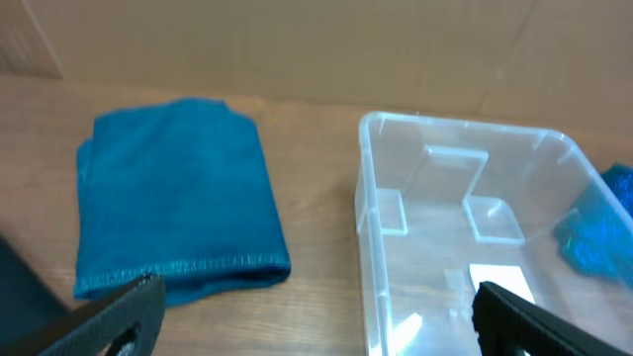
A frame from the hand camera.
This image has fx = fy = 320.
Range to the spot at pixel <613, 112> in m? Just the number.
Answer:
0.666
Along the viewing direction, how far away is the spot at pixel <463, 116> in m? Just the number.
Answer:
0.666
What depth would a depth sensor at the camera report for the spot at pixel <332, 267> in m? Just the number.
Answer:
0.406
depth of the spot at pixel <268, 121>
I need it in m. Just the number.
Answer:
0.586
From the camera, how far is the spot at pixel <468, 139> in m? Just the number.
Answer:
0.423
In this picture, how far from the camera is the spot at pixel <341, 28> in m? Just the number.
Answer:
0.543
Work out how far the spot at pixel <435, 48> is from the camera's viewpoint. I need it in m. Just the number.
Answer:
0.570
